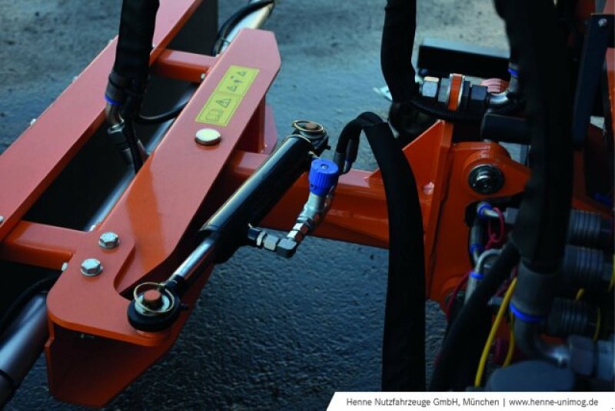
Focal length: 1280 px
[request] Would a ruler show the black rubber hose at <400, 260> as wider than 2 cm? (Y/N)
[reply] Y
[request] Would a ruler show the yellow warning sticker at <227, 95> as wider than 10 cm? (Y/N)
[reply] N
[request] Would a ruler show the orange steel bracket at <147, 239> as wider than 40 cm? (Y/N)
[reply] N
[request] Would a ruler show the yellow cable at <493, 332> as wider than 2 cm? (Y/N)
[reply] N
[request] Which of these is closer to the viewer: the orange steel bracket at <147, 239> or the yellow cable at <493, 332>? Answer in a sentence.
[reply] For the orange steel bracket at <147, 239> versus the yellow cable at <493, 332>, closer to the camera is the yellow cable.
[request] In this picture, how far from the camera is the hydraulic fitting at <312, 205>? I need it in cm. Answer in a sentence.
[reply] The hydraulic fitting at <312, 205> has a depth from the camera of 176.3 cm.
